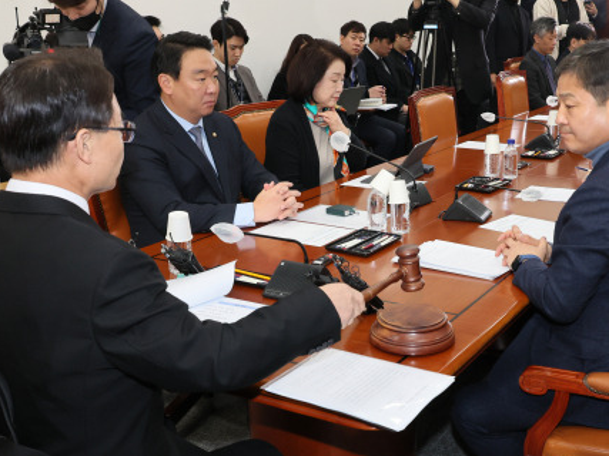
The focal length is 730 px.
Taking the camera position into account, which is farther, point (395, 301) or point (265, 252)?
point (265, 252)

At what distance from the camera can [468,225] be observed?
7.57 feet

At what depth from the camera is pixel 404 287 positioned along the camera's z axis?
5.56ft

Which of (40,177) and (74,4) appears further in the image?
(74,4)

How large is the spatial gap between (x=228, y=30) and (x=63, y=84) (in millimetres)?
4134

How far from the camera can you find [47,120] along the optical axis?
47.9 inches

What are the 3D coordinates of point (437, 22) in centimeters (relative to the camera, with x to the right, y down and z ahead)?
(96, -149, 529)

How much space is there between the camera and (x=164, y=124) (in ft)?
8.37

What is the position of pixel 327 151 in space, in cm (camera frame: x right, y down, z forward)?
(10, -34, 329)

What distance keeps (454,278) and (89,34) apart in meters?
1.91

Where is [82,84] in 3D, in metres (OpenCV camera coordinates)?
(-0.37, -0.24, 1.24)

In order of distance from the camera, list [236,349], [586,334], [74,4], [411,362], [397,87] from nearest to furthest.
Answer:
[236,349] < [411,362] < [586,334] < [74,4] < [397,87]

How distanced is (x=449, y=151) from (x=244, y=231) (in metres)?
1.58

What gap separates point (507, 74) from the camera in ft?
15.9

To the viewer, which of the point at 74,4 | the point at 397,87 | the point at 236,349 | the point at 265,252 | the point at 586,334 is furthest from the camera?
the point at 397,87

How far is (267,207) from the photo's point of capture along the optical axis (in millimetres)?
2403

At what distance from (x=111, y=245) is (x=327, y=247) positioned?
1042mm

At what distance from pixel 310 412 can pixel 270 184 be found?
135 cm

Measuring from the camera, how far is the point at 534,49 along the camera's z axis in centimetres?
545

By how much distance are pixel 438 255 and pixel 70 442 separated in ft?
3.74

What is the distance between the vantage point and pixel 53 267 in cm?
113

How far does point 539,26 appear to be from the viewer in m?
5.44

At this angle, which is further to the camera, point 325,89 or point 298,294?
point 325,89
